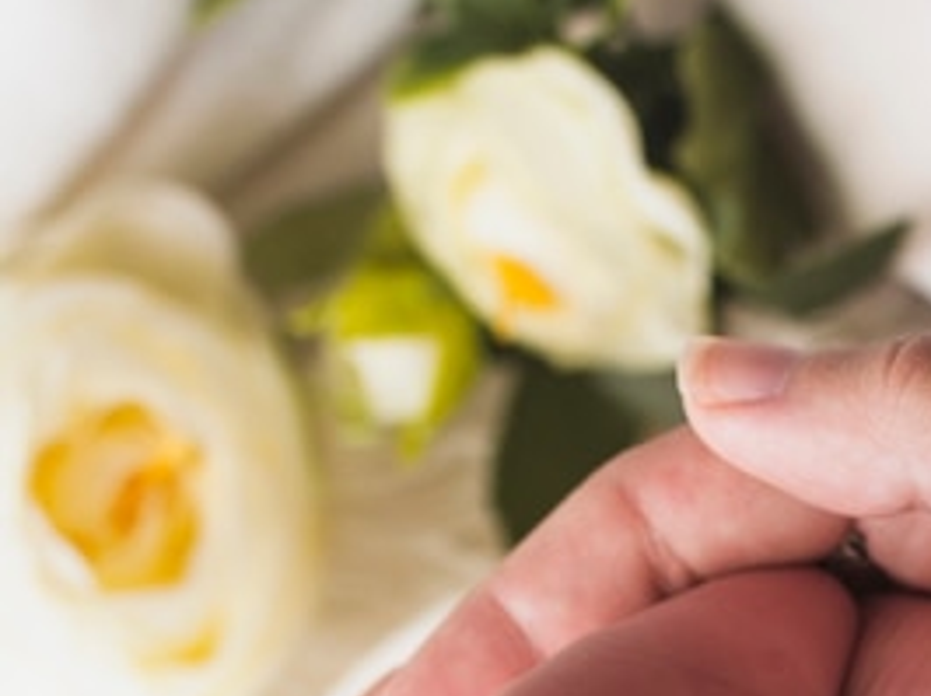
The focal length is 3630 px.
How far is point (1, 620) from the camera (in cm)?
53.7
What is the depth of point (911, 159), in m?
0.55
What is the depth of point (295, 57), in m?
0.59
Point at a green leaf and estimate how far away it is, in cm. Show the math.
Pixel: (740, 152)
Edge pixels: (708, 15), (768, 278)
Span in the image = sqrt((768 - 708)**2 + (278 - 15)**2) = 270 px
True span ~ 4.1 cm
Distance = focal length * true span / span in the image = 3630 * 4.1 / 270 = 55.1 cm
